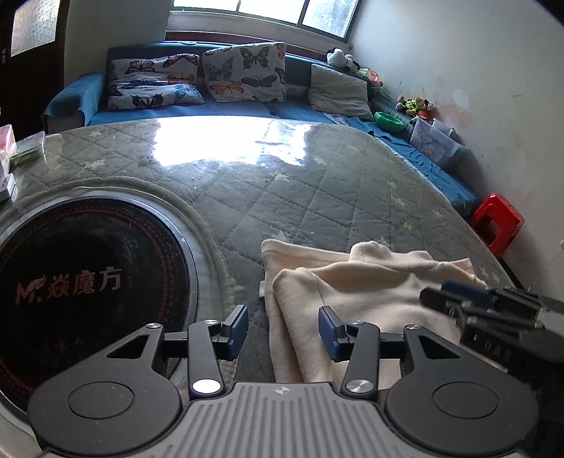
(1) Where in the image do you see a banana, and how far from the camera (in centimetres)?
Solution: I can't answer that: there isn't a banana in the photo.
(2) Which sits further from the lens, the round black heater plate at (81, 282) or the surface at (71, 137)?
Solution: It would be the surface at (71, 137).
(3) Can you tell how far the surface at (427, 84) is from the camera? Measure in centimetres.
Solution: The camera is 175.6 centimeters from the surface at (427, 84).
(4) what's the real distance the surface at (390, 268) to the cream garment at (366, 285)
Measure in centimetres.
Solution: About 3.5 centimeters.
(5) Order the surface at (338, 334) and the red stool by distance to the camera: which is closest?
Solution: It's the surface at (338, 334).
